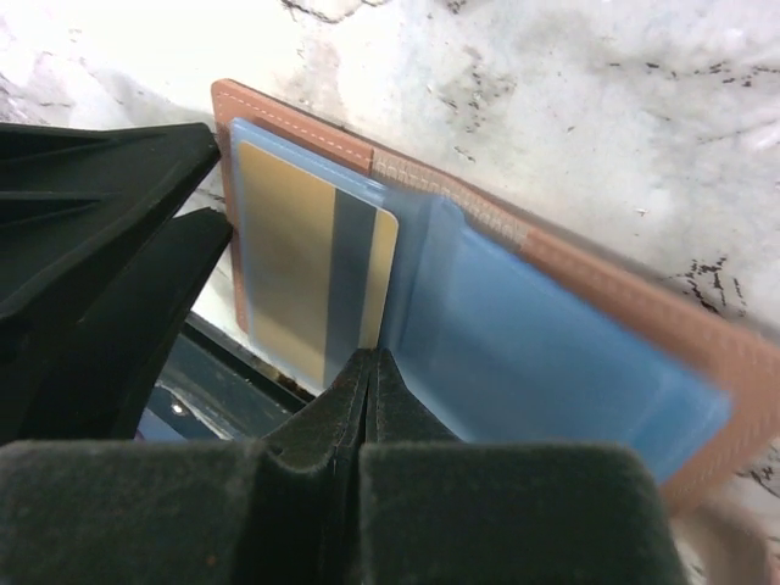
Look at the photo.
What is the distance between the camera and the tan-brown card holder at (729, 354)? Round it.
9 cm
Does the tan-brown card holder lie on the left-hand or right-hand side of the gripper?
right
